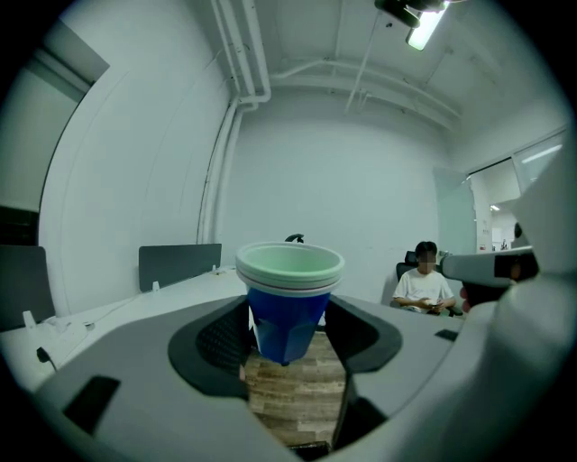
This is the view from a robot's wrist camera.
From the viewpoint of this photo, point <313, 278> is 7 centimeters away.
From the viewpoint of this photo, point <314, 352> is 107 centimeters away.
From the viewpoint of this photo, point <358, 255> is 145 centimeters away.
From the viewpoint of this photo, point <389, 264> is 143 centimeters away.
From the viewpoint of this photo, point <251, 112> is 154 centimeters away.
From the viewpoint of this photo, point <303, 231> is 146 centimeters away.
